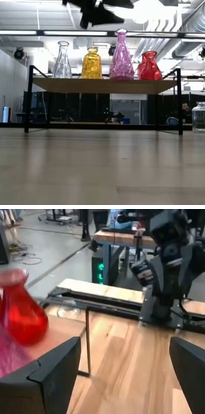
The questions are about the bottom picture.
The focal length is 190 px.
The distance separating the vases seen at (21, 311) from the fingertips is 190 mm.
